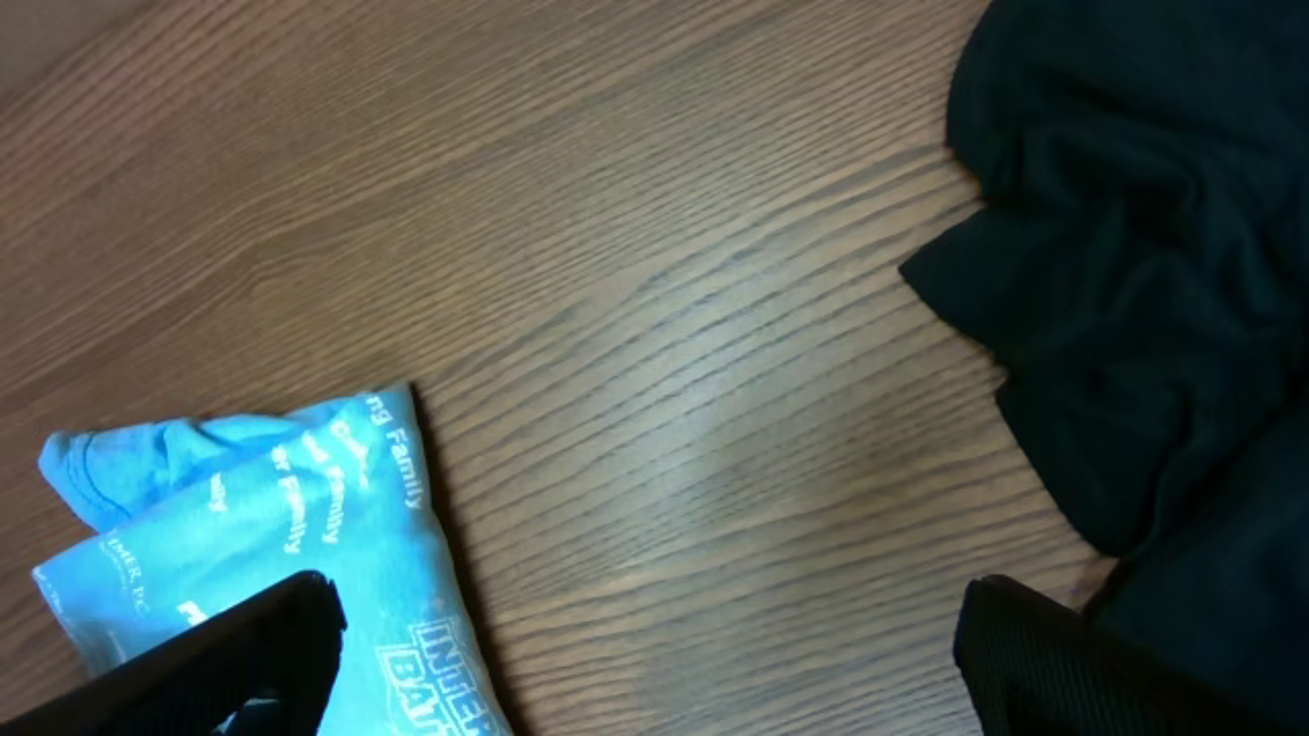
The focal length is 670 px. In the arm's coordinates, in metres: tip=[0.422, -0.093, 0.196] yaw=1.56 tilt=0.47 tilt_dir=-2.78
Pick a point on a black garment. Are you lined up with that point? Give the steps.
Black garment: at (1119, 274)
Where the gripper would land: (733, 446)
Error right in the image ≈ 0.144 m
Error up in the image ≈ 0.071 m
Image right, in the arm's axes = (cos(yaw), sin(yaw)) = (cos(1.56), sin(1.56)) = (0.011, 1.000)
Image up, in the arm's axes = (-sin(yaw), cos(yaw)) = (-1.000, 0.011)
Move = error right × image right + error up × image up = 0.144 × (0.011, 1.000) + 0.071 × (-1.000, 0.011) = (-0.069, 0.145) m
Goal = tip + move = (0.422, -0.093) + (-0.069, 0.145) = (0.353, 0.052) m
Distance to move = √((-0.069)² + 0.145²) = 0.161 m
Lined up (within 0.02 m)? 0.161 ≥ 0.02, so no
